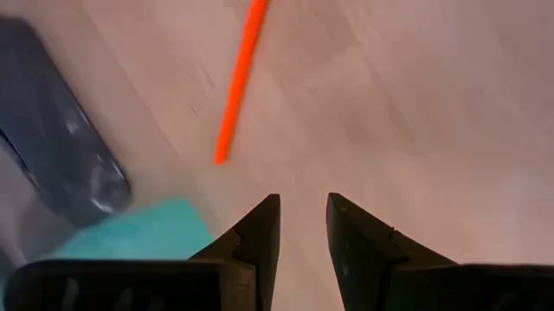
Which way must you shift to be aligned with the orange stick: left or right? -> To line up with the orange stick, the gripper must shift left.
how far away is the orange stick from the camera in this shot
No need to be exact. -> In this image, the depth of the orange stick is roughly 0.15 meters.
